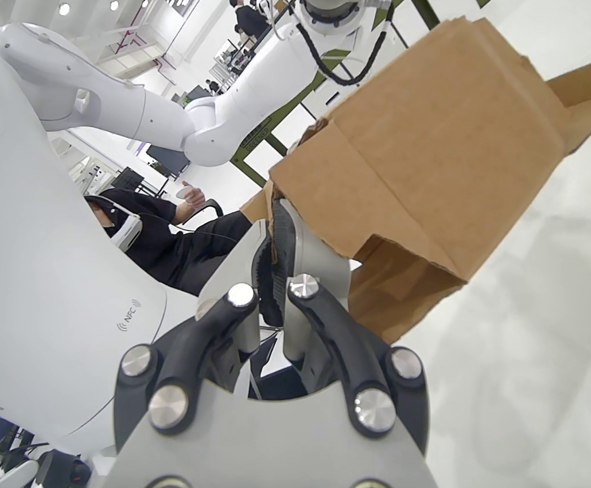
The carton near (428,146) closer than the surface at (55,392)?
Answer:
yes
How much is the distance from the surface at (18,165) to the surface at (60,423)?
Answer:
roughly 259 mm
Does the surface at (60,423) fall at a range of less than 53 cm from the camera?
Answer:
yes
